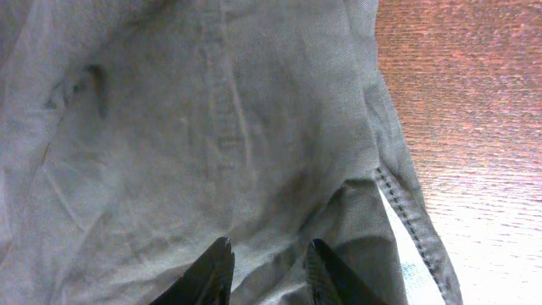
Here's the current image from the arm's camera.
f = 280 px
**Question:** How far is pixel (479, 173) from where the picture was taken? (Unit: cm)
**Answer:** The camera is separated from pixel (479, 173) by 11.3 cm.

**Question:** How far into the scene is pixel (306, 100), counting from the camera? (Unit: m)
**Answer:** Measured from the camera, pixel (306, 100) is 0.122 m away.

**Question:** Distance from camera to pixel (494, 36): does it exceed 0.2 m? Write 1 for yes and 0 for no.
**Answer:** 0

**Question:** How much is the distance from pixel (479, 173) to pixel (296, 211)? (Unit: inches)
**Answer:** The direct distance between pixel (479, 173) and pixel (296, 211) works out to 3.1 in.

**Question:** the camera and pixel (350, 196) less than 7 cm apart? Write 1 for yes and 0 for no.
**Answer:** 0

